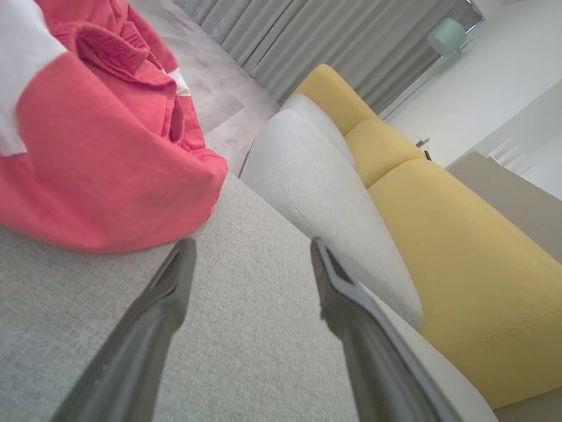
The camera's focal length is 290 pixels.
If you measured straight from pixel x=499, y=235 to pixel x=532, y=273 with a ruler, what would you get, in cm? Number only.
17.7
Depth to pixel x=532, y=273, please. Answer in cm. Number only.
75.8
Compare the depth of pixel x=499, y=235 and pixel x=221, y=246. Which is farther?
pixel x=499, y=235
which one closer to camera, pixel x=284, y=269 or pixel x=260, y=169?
pixel x=284, y=269
